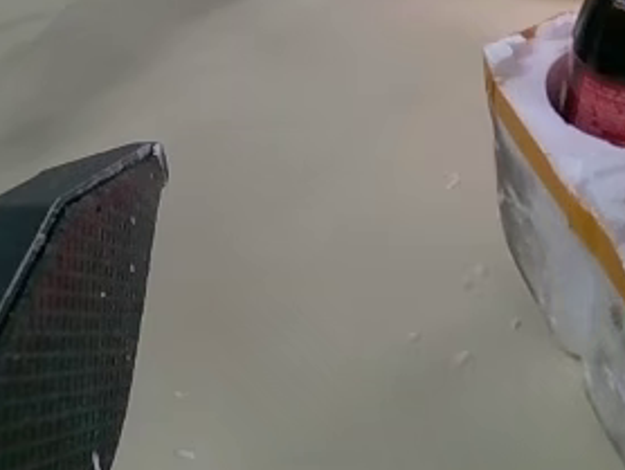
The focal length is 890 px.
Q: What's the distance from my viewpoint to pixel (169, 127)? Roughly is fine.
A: 47 centimetres
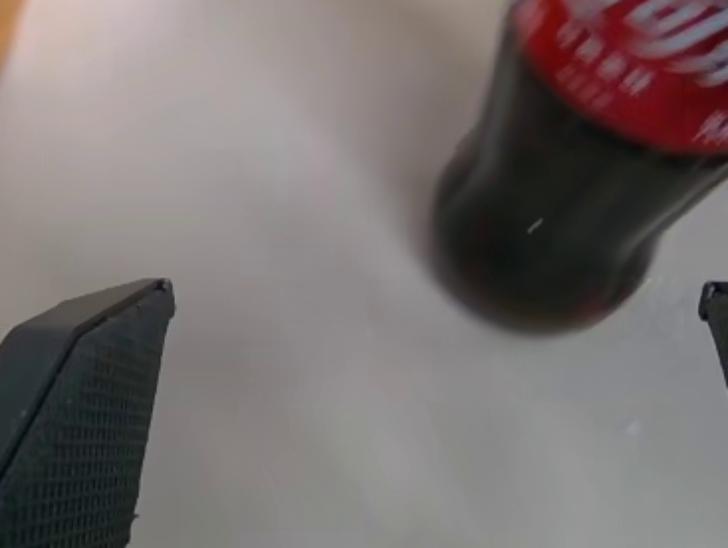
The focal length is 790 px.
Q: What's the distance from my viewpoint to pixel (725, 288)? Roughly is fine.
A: 10 centimetres
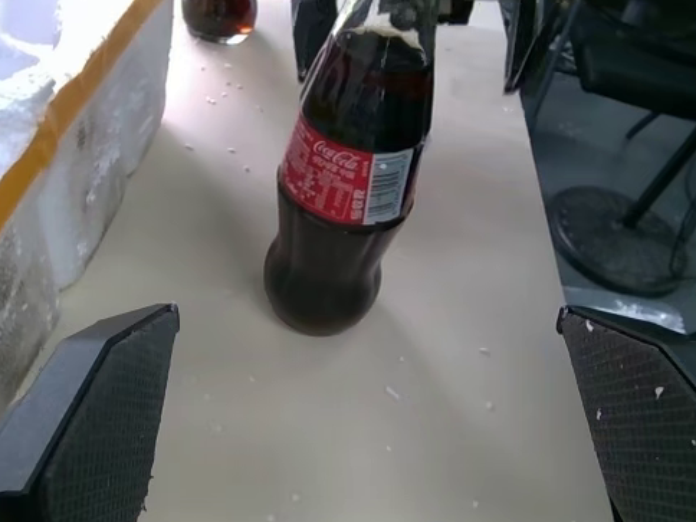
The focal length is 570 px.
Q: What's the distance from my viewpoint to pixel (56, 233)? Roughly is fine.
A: 21 centimetres
